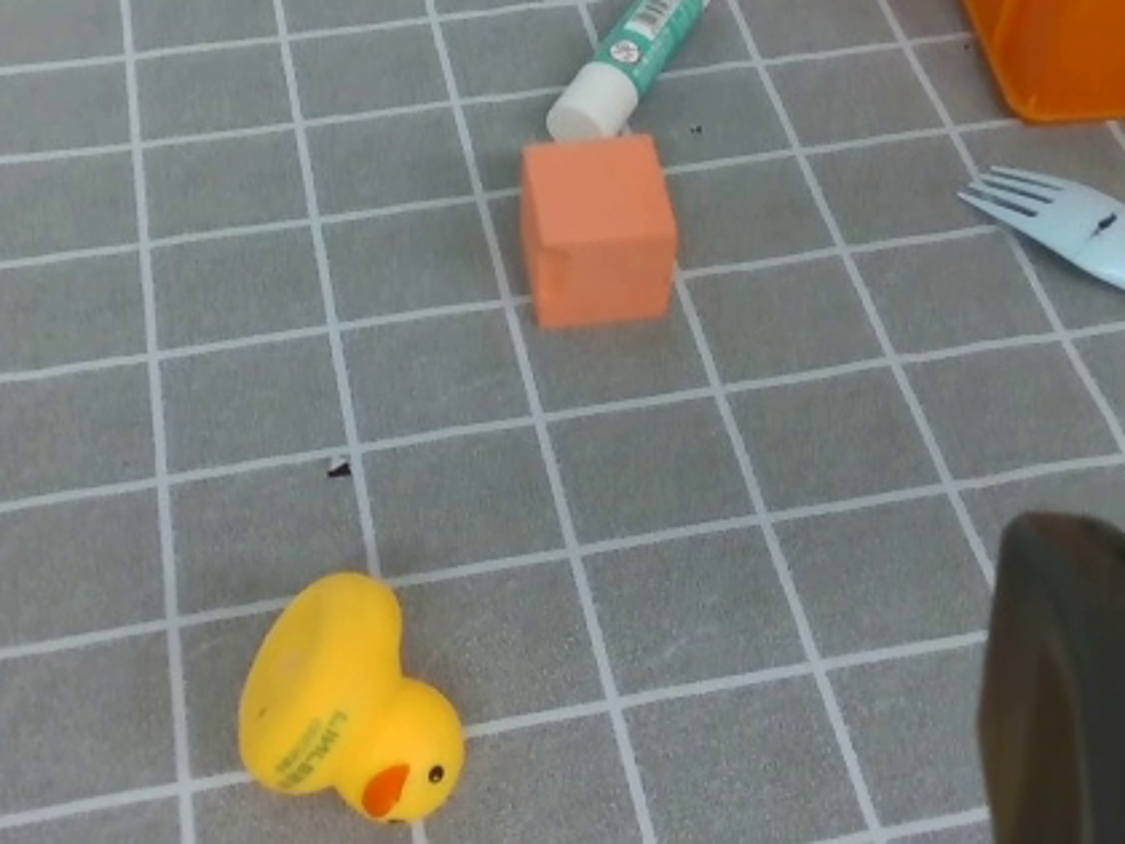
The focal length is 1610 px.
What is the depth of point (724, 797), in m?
0.365
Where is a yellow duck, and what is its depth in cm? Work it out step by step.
Location: (341, 695)
Edge pixels: (252, 663), (461, 724)
Apparent size = √((461 - 252)² + (724 - 663)²) = 218 px
Actual size ≈ 4.8 cm
Distance = focal length · actual size / apparent size = 1610 · 4.8 / 218 = 35.4 cm
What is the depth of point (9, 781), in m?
0.366
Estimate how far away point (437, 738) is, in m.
0.347
